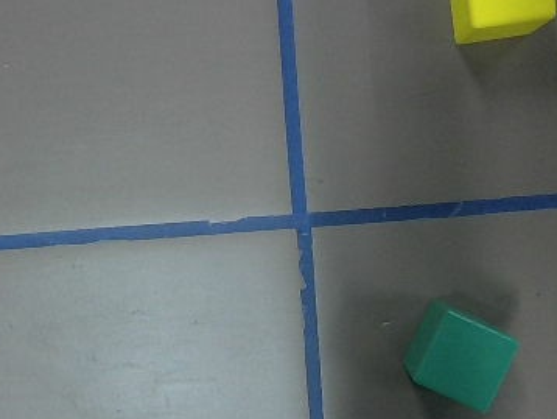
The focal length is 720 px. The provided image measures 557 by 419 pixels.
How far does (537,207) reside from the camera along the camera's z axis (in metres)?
0.48

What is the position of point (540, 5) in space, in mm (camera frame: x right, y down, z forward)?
(152, -118, 433)

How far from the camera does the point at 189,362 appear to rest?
492 mm

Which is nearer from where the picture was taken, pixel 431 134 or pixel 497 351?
pixel 497 351

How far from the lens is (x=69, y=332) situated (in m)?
0.49

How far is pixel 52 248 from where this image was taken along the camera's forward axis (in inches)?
19.38

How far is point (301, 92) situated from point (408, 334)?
178 mm

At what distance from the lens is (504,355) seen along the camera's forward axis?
1.435ft

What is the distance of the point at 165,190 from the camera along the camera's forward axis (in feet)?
1.61

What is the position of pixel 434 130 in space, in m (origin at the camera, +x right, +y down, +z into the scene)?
(0.103, -0.052, 0.485)

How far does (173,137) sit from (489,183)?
21.3 centimetres

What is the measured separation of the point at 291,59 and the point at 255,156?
0.07 metres

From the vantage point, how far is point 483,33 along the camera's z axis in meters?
0.46

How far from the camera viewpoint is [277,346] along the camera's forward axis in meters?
0.49

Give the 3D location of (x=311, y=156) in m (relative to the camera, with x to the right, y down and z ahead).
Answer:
(0.022, -0.035, 0.487)

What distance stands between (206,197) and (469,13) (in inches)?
7.89

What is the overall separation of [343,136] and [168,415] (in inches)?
8.89

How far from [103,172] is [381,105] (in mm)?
193

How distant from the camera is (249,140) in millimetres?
488

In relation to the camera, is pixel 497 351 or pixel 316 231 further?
pixel 316 231
